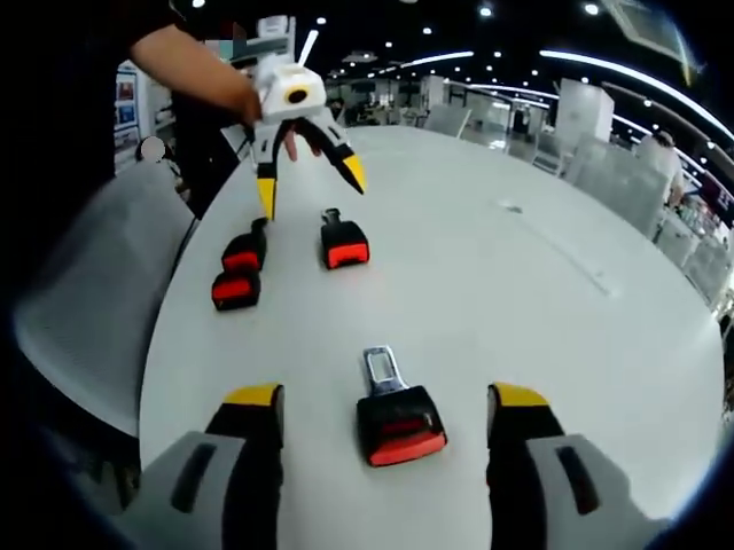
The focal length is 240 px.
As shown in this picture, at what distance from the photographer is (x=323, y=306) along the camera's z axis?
0.751ft

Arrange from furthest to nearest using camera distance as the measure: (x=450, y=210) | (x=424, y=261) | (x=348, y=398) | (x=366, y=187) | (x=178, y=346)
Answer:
(x=366, y=187) → (x=450, y=210) → (x=424, y=261) → (x=178, y=346) → (x=348, y=398)

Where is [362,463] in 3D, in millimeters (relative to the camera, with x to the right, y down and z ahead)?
(-8, 119, 124)

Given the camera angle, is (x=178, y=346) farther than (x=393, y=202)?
No

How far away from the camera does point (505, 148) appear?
417.0 centimetres

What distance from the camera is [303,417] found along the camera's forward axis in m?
0.148

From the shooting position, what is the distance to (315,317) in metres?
0.218

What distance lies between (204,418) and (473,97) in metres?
6.657

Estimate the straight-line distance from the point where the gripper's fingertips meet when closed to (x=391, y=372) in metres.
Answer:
0.043

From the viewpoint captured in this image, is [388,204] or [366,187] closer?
[388,204]

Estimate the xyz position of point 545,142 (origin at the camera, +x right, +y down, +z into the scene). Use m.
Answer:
(2.018, -1.644, 2.002)

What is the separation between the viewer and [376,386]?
0.151 metres

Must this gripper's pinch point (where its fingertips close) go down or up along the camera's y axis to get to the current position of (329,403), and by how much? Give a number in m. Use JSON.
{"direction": "down", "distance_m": 0.027}

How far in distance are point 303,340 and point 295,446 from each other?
0.092 meters

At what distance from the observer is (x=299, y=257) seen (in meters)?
0.289

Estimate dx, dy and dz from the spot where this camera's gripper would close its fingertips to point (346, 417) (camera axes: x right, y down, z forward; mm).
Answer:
(-24, 34, 24)

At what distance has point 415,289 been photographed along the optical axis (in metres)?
0.246

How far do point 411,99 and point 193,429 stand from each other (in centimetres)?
640.9

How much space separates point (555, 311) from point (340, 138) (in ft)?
1.059

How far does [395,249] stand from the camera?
0.300 m

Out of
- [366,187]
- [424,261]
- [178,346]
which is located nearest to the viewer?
[178,346]

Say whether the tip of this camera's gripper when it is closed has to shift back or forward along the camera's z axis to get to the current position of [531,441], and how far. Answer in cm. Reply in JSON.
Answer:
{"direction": "back", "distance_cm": 7.3}

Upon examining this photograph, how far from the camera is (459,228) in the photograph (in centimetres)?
34.4

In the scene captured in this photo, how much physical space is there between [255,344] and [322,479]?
5.10 inches

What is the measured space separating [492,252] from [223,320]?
335 millimetres

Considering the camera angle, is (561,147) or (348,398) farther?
(561,147)

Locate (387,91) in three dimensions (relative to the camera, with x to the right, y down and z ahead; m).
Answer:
(0.281, -4.621, 4.576)
